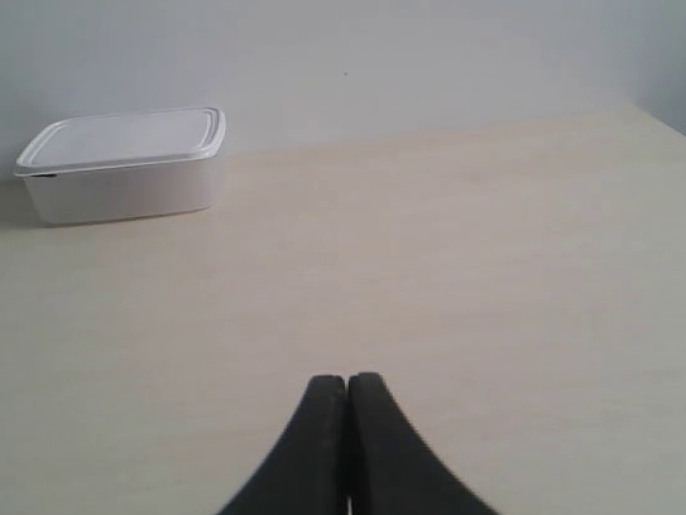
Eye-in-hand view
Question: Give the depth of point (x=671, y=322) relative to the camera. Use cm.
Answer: 41.9 cm

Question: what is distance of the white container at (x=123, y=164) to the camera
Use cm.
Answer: 55.5 cm

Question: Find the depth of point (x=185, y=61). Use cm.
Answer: 62.6 cm

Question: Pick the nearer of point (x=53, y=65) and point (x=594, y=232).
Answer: Point (x=594, y=232)

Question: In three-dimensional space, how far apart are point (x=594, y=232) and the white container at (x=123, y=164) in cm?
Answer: 40.9 cm

